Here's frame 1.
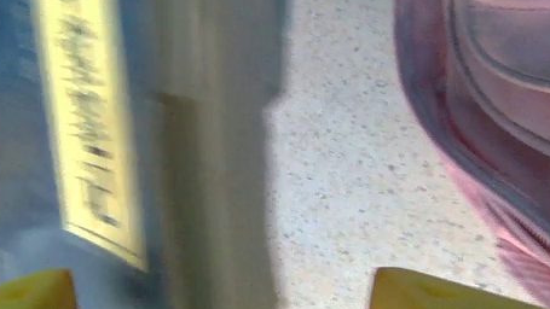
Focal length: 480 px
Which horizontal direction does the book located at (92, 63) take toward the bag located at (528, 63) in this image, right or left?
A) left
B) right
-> B
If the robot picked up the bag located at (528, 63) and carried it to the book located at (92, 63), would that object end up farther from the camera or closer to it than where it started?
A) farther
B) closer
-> B
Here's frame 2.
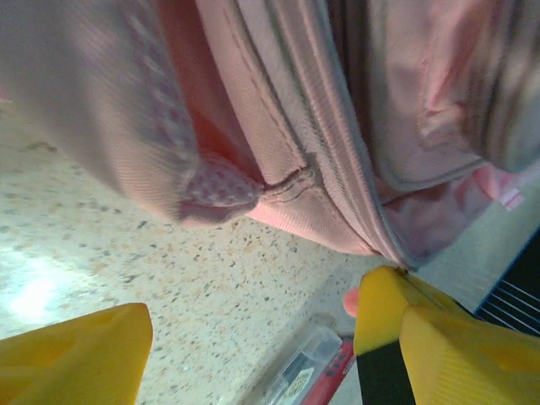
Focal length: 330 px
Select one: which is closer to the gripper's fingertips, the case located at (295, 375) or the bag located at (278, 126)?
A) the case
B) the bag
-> B
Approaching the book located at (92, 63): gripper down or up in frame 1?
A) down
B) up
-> B
